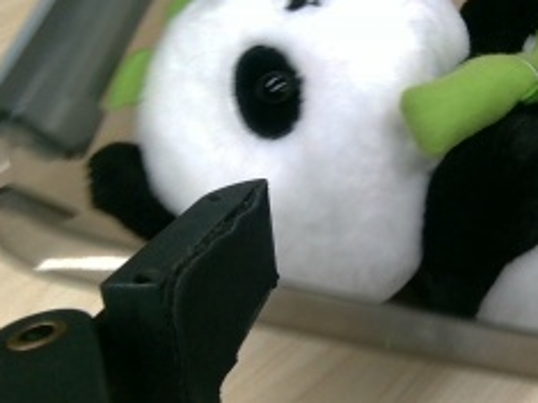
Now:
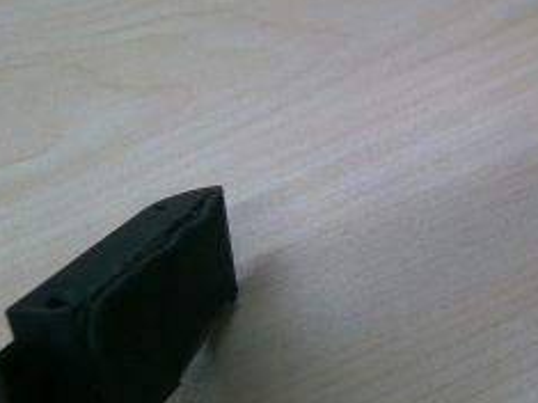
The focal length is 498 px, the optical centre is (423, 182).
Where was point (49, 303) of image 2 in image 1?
on the gripper
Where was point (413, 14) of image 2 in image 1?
out of view
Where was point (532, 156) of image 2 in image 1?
out of view
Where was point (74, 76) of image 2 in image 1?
out of view
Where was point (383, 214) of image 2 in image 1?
out of view
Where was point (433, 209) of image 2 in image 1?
out of view
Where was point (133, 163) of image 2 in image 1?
out of view
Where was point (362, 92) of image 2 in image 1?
out of view
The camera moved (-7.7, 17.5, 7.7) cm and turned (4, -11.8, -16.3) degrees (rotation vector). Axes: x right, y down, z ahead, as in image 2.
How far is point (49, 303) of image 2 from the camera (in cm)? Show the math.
Match in image 1: it moves with the camera, so can't triangulate
Depth ≈ 5.6 cm
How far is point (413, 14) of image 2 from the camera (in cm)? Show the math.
Match in image 1: out of view, so can't triangulate
Depth ≈ 13.1 cm
